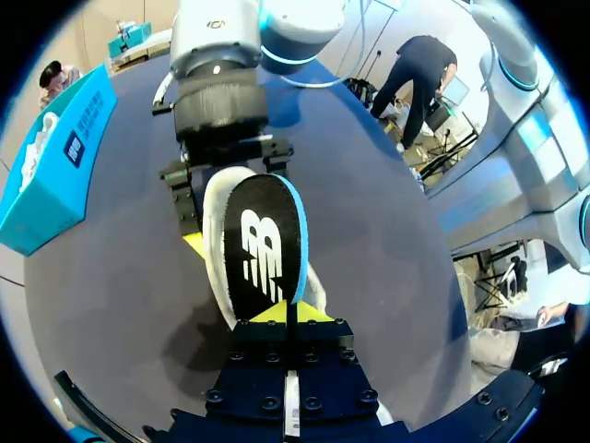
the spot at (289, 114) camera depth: 34 centimetres
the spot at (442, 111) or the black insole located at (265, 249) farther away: the spot at (442, 111)
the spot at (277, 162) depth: 18 centimetres
